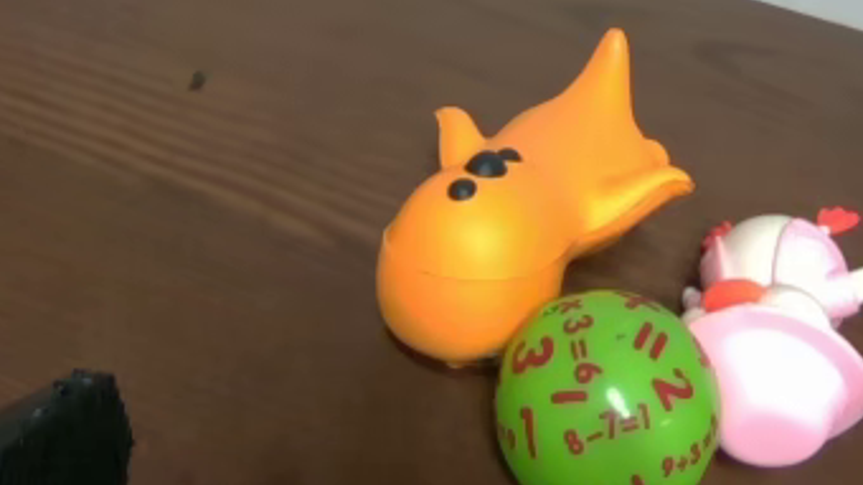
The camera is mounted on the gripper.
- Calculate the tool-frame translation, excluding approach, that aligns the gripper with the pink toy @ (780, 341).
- The alignment correction needed for the pink toy @ (780, 341) in the tool frame is 8.6 centimetres to the right and 9.9 centimetres down.
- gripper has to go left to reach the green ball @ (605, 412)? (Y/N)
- N
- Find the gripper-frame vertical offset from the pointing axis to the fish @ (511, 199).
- In the end effector's frame, the vertical correction needed to align with the fish @ (511, 199) is 6.0 centimetres down.
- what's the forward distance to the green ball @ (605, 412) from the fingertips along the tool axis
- That'd be 8.8 centimetres.
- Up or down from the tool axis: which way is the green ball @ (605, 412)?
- In the gripper's frame, pointing straight at the green ball @ (605, 412) requires the gripper to move down.
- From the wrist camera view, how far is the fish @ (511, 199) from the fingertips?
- Distance is 16.0 centimetres.
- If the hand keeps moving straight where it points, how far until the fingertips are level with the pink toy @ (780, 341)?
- Estimated 12.8 centimetres.
